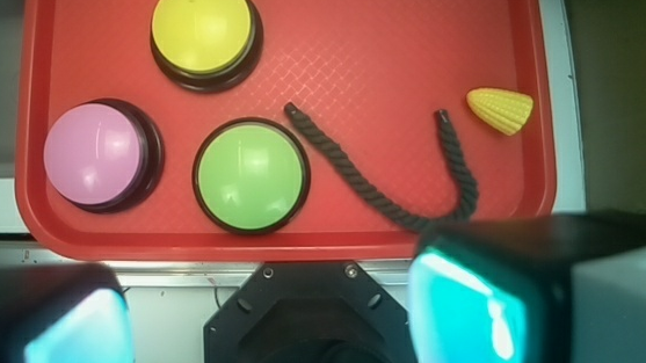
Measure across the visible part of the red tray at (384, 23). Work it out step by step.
Physical size ~ 40.5 cm
Opposite edges: (22, 71), (545, 71)
Size in pixels = 545 - 22 = 523 px
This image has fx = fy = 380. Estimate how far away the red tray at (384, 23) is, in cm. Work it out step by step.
Depth = focal length * physical size / size in pixels = 380 * 40.5 / 523 = 29.4 cm
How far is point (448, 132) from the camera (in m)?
0.291
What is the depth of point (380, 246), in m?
0.277
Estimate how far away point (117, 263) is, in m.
0.280
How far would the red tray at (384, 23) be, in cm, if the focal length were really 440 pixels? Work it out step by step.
Depth = focal length * physical size / size in pixels = 440 * 40.5 / 523 = 34.1 cm
